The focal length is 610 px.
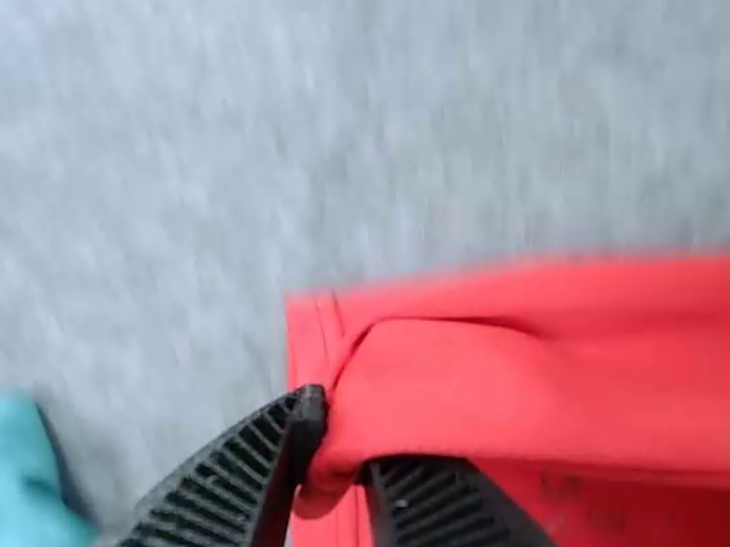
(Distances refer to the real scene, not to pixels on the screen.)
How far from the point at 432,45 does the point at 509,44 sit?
31 millimetres

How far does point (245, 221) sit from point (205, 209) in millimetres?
18

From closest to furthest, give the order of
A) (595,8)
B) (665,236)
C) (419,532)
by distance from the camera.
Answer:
(419,532), (665,236), (595,8)

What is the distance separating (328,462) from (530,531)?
0.133ft

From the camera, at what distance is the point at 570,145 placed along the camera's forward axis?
0.779 ft

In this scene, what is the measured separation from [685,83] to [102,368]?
24.4cm

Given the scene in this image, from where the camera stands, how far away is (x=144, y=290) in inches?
9.18

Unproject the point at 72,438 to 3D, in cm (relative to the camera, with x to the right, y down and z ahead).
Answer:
(-10.3, 5.8, 21.7)

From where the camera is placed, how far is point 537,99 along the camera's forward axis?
245mm

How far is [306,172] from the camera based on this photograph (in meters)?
0.24

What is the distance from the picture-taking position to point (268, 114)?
255mm

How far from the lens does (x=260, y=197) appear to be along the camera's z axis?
24.2cm

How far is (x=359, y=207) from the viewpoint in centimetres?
23.7

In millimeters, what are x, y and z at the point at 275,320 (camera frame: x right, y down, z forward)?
(-33, 17, 225)

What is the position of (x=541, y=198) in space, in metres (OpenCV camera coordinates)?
(0.065, -0.028, 0.231)

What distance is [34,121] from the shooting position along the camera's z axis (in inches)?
10.41

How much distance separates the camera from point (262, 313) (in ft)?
0.74

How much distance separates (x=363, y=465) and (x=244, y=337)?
12.2 cm

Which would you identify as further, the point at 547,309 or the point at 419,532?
the point at 547,309

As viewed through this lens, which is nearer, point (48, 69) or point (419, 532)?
point (419, 532)

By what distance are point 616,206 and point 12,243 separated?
9.14 inches

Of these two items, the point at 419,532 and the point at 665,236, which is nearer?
the point at 419,532

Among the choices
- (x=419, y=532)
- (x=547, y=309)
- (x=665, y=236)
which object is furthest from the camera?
(x=665, y=236)
